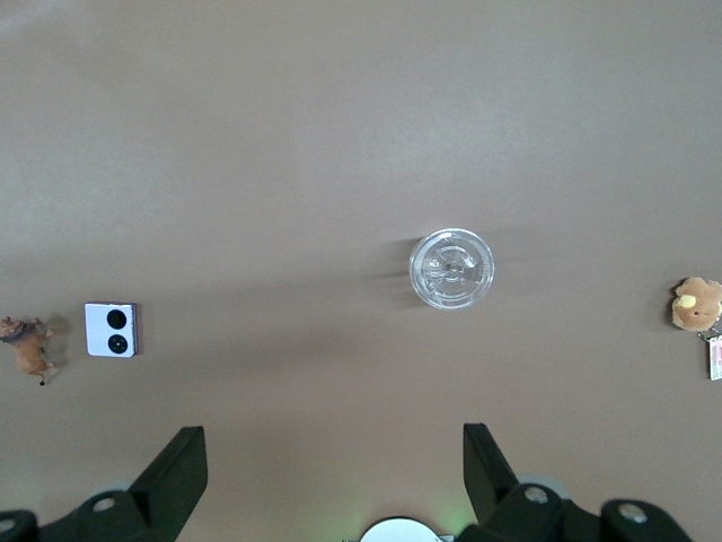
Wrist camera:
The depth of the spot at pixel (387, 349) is 0.676 m.
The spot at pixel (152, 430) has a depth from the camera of 0.715 m.
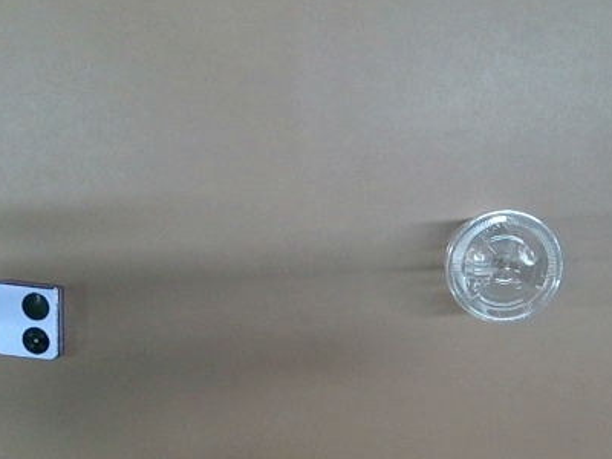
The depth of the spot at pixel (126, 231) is 0.686 m.
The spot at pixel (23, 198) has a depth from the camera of 0.701 m.
